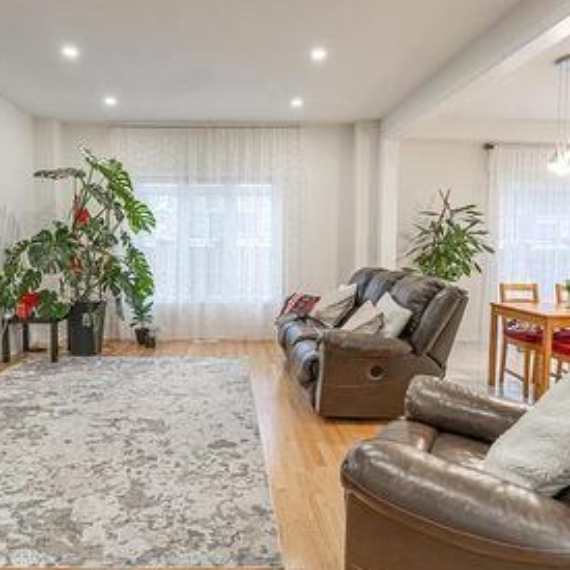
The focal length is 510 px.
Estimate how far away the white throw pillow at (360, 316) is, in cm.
353.5
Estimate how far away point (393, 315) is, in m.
3.447
